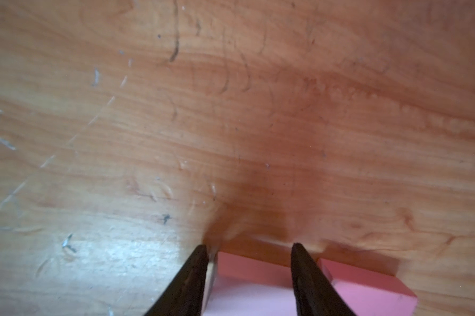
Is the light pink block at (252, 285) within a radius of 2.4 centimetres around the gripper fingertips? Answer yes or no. yes
